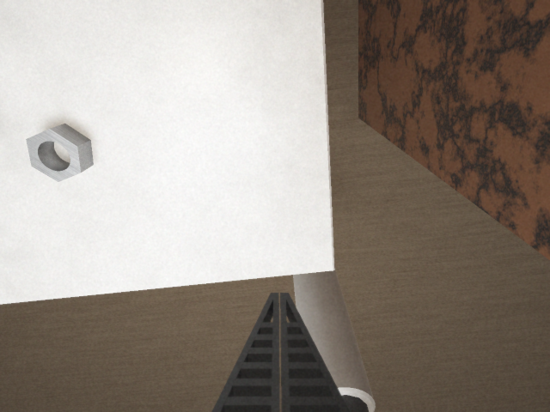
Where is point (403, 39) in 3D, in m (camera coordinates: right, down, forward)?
(0.251, -0.326, 0.603)

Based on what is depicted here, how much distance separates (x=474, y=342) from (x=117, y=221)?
1.759 metres

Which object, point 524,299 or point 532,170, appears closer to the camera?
point 532,170

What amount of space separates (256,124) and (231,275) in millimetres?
161

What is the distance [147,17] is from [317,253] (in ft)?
0.806

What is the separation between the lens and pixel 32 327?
1.418 metres

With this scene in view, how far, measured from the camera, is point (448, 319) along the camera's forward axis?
1.421 m

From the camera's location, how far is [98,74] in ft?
0.779

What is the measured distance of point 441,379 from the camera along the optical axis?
161.2cm

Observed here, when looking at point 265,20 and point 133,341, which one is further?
point 133,341

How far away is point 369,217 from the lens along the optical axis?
117.9 centimetres

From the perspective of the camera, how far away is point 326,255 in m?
0.315

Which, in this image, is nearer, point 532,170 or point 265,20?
point 265,20

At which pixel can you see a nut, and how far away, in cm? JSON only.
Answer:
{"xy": [50, 158], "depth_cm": 25.6}

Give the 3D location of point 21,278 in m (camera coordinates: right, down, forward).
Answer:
(-0.266, 0.076, 0.324)

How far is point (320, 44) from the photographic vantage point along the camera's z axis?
23.0 centimetres

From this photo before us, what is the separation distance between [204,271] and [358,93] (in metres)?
0.846

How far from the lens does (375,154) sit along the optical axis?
106.8cm
